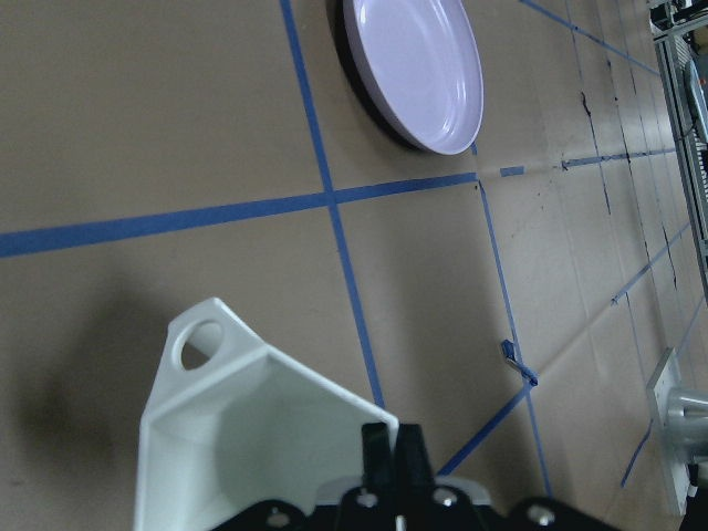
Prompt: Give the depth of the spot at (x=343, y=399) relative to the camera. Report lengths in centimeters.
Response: Close to 17.6 centimeters.

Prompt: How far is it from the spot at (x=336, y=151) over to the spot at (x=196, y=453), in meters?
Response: Somewhere around 0.245 meters.

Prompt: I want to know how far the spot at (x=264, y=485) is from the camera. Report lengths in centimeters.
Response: Somewhere near 19.5 centimeters.

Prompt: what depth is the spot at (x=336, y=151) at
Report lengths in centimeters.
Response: Maybe 37.5 centimeters.

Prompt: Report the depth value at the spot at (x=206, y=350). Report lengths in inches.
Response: That's 8.6 inches.

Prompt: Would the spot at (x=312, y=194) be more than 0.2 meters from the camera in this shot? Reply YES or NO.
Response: YES

